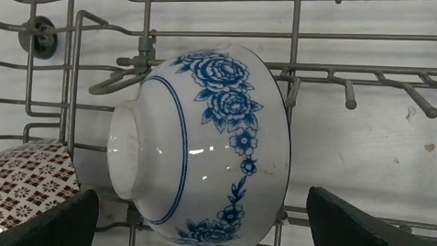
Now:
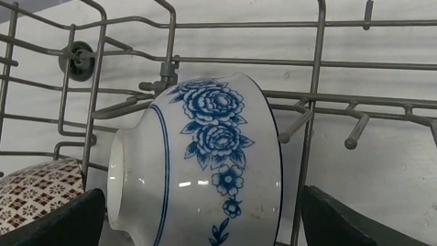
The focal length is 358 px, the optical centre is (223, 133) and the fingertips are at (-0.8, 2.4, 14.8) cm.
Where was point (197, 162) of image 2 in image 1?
[214, 127]
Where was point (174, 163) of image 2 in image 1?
[191, 129]
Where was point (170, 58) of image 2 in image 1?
[148, 32]
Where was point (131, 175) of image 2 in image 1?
[146, 143]
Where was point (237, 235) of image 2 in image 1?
[253, 191]
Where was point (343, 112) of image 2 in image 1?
[325, 80]
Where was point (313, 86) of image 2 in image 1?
[293, 57]
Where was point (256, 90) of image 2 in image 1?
[256, 59]
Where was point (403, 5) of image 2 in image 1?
out of view
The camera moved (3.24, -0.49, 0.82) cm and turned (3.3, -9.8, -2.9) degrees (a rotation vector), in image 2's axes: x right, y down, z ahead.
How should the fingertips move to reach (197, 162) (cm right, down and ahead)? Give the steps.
In image 1: (214, 127)
Lens distortion: small
With the camera's turn undone = (214, 127) rotated by (-3.3, 9.8, 2.9) degrees = (275, 149)
Disparity in x = 275 - 197 = 78 px
Pixels from centre = 275 - 223 = 52 px
Depth = (focal length · move right - pixels from centre · move ahead) / disparity = (358 · 3.24 - 52 · 0.82) / 78 = (1159.92 - 42.64) / 78 = 1117.28 / 78 = 14.3 cm
Right of the camera = (x - centre x) · depth / focal length = (197 - 223) · 14.3 / 358 = -1.0 cm
Down from the camera = (y - centre y) · depth / focal length = (162 - 133) · 14.3 / 358 = 1.2 cm
Offset = (right, down, depth) - fingertips = (-1.0, 1.2, 14.3) - (-0.8, 2.4, 14.8) = (-0.2, -1.2, -0.5) cm
Between the fingers? maybe
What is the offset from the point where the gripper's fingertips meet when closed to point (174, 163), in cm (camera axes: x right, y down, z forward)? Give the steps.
In image 1: (191, 129)
Lens distortion: small
With the camera's turn undone = (191, 129) rotated by (-3.3, 9.8, 2.9) degrees = (252, 150)
Disparity in x = 252 - 174 = 78 px
Pixels from centre = 252 - 223 = 29 px
Depth = (focal length · move right - pixels from centre · move ahead) / disparity = (358 · 3.24 - 29 · 0.82) / 78 = (1159.92 - 23.78) / 78 = 1136.14 / 78 = 14.6 cm
Right of the camera = (x - centre x) · depth / focal length = (174 - 223) · 14.6 / 358 = -2.0 cm
Down from the camera = (y - centre y) · depth / focal length = (163 - 133) · 14.6 / 358 = 1.2 cm
Offset = (right, down, depth) - fingertips = (-2.0, 1.2, 14.6) - (-0.8, 2.4, 14.8) = (-1.2, -1.2, -0.2) cm
Between the fingers? maybe
